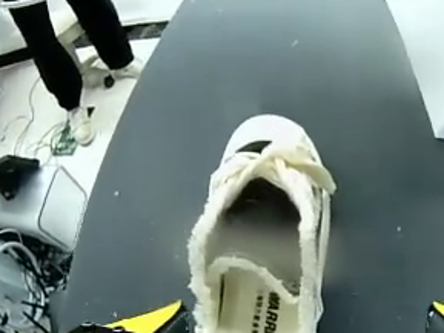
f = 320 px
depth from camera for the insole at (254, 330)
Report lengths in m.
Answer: It's about 0.215 m away.
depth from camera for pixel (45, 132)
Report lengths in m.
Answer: It's about 1.503 m away.
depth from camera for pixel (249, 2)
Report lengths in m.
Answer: It's about 0.509 m away.
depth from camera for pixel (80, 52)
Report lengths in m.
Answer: It's about 1.803 m away.
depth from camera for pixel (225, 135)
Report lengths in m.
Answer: It's about 0.351 m away.
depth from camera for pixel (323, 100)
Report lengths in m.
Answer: It's about 0.362 m away.
